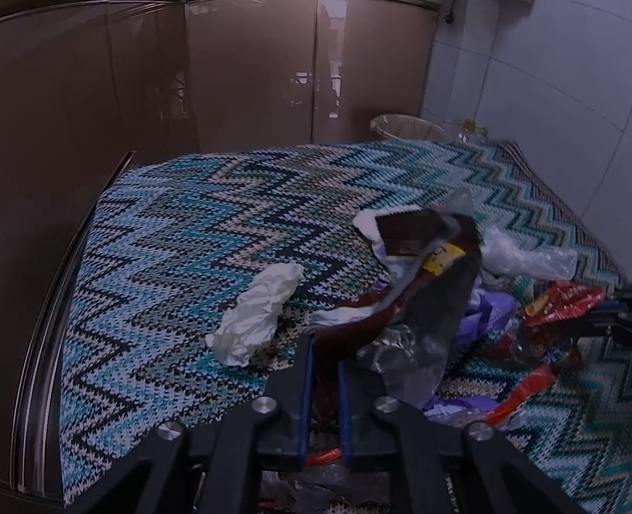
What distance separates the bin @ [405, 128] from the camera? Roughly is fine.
about 106 cm

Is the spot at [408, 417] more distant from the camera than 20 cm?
nope

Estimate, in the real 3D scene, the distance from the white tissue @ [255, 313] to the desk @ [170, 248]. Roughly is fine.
about 12 cm

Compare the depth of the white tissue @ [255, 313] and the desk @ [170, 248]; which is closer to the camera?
the white tissue

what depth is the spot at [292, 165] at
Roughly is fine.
about 33 cm

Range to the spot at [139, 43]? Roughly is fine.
about 45 cm

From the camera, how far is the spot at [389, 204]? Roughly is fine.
about 30 cm

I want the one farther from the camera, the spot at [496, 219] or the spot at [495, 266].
the spot at [496, 219]

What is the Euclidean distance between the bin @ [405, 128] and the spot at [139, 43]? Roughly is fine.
about 93 cm

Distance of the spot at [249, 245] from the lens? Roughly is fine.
about 25 cm

